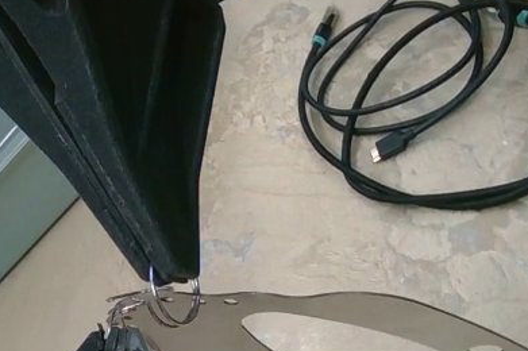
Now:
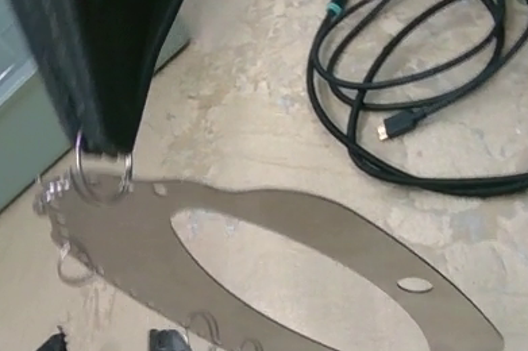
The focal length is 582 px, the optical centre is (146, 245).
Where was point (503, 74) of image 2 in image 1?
[484, 89]
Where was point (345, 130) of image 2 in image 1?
[339, 156]
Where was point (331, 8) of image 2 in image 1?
[316, 41]
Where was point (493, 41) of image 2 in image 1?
[472, 58]
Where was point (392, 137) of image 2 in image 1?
[385, 158]
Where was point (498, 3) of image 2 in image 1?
[474, 22]
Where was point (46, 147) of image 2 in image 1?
[55, 198]
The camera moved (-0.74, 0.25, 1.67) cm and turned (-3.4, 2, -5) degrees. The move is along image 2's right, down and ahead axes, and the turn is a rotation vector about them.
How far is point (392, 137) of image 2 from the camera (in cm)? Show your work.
In image 1: (385, 158)
Lens distortion: small
With the camera's turn undone = (385, 158) rotated by (3.4, -2, 5) degrees = (372, 144)
Shift in x = 372 - 392 = -20 px
Pixels from centre = 372 - 146 = 226 px
Depth = (focal length * move right - pixels from centre * move ahead) / shift = (582 * (-0.74) - 226 * 1.67) / (-20) = (-430.68 - 377.42) / (-20) = -808.1 / (-20) = 40.4 cm
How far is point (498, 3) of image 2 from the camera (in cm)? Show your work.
In image 1: (474, 22)
Lens distortion: too large to triangulate
Estimated depth ~ 40.7 cm
